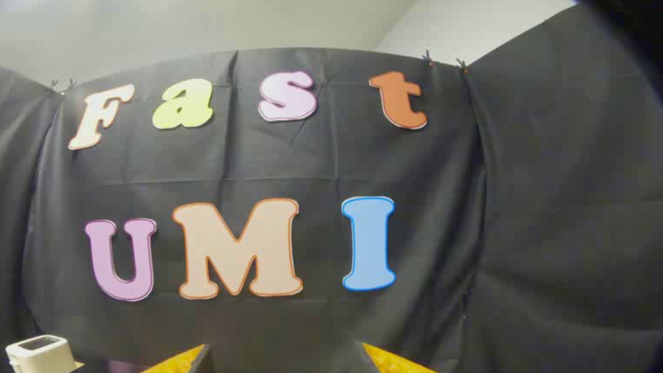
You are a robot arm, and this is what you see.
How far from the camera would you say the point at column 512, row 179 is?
804 mm
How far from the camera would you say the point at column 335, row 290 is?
762 mm
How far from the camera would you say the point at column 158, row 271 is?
692 mm
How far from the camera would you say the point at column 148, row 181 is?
768 mm
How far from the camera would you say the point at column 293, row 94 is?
927 mm
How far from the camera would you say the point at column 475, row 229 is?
877 mm
